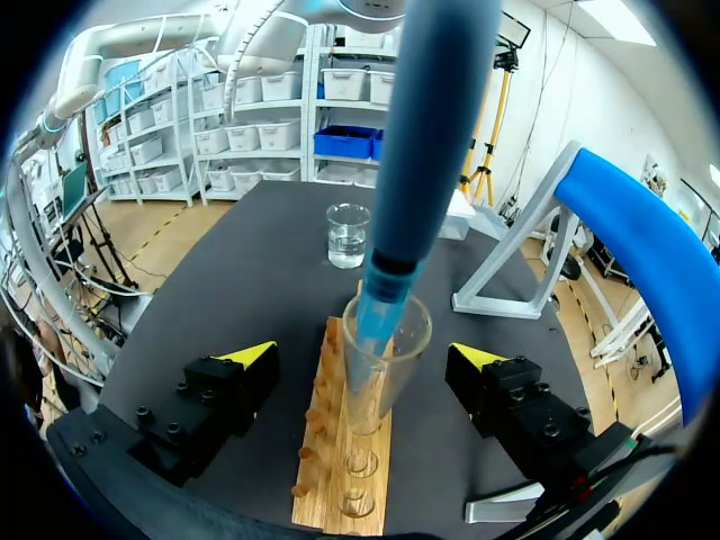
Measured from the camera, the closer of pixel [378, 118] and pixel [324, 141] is pixel [324, 141].
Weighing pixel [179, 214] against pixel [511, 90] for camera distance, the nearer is pixel [511, 90].
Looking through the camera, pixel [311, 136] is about 5 ft away.
